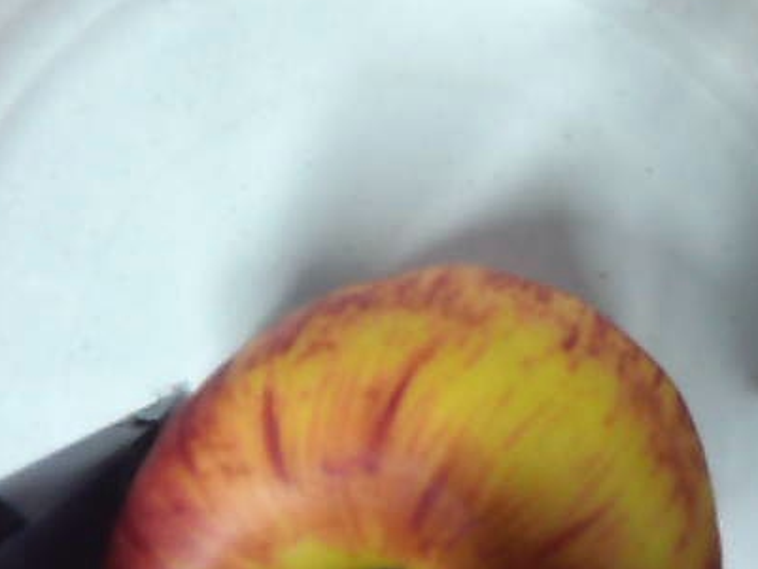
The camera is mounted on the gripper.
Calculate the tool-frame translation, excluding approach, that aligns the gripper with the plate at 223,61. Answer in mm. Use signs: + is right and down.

(-43, -52)

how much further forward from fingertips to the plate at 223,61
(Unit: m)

0.023

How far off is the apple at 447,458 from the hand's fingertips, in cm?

6.0

